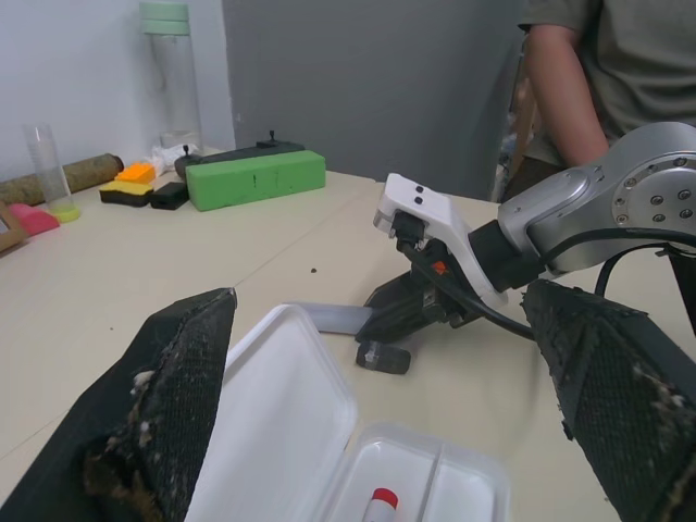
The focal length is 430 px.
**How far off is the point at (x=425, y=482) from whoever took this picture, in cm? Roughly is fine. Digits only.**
24

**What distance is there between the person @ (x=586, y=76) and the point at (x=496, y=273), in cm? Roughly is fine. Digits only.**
68

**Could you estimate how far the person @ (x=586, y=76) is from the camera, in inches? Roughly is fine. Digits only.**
30

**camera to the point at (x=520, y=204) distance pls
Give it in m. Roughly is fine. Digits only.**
0.26

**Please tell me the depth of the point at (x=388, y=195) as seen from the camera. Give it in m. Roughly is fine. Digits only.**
0.25

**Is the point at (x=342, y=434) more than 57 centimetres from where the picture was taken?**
nope

